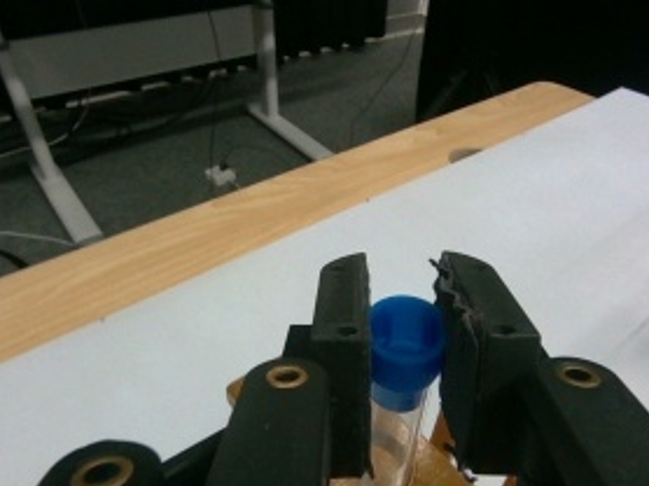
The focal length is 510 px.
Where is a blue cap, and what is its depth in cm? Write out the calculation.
Location: (407, 323)
Opposite edges: (408, 297), (408, 410)
Size in pixels = 410 - 297 = 113 px
Real size ≈ 2.1 cm
Depth = focal length * real size / size in pixels = 510 * 2.1 / 113 = 9.5 cm
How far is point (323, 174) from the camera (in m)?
0.450
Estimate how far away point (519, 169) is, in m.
0.434
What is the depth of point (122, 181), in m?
1.536
